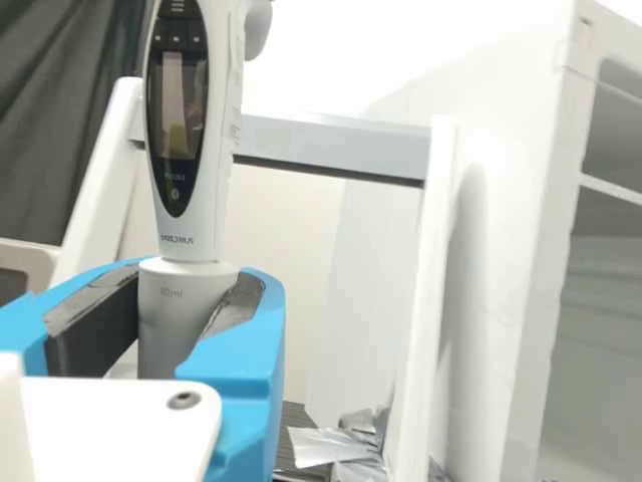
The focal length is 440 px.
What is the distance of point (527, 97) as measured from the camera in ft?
1.110

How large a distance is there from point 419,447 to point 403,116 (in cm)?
35.4

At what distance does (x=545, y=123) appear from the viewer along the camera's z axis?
1.049ft

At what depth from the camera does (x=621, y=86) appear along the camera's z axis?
366 millimetres

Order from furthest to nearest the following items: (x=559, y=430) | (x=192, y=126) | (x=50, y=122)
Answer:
(x=50, y=122), (x=559, y=430), (x=192, y=126)

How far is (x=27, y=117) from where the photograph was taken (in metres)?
1.032

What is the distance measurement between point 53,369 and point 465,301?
319 millimetres

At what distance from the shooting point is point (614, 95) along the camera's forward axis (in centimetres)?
37.8

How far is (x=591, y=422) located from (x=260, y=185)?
0.857 metres

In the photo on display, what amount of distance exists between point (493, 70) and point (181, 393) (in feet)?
1.277

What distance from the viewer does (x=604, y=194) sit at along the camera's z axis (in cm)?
36.5

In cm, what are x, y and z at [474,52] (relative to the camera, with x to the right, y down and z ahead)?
(13.7, -17.2, 40.5)

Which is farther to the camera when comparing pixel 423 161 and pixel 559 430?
pixel 559 430

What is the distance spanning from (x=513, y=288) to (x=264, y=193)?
883mm

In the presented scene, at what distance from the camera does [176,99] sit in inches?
4.12

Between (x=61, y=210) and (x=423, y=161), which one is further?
(x=61, y=210)

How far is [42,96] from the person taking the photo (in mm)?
1055

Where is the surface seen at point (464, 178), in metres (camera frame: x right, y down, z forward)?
(0.123, -0.055, 0.387)

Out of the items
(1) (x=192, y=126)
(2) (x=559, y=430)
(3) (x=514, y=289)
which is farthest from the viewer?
(2) (x=559, y=430)

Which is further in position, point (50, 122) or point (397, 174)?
point (50, 122)

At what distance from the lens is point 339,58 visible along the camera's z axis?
1145mm

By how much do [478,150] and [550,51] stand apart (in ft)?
0.285

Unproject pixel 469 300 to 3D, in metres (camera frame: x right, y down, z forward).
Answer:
(0.117, 0.048, 0.353)
